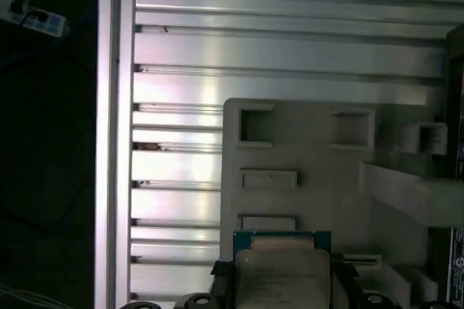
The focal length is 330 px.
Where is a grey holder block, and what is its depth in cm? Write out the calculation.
Pixel: (419, 137)
Edges: (398, 136), (446, 139)
Size in pixels = sqrt((446 - 398)^2 + (139 - 136)^2) = 48 px
Real size: about 4.3 cm
Depth = focal length * real size / size in pixels = 330 * 4.3 / 48 = 29.6 cm
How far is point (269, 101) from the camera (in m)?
0.332
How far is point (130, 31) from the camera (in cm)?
33.0
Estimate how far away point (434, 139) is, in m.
0.309
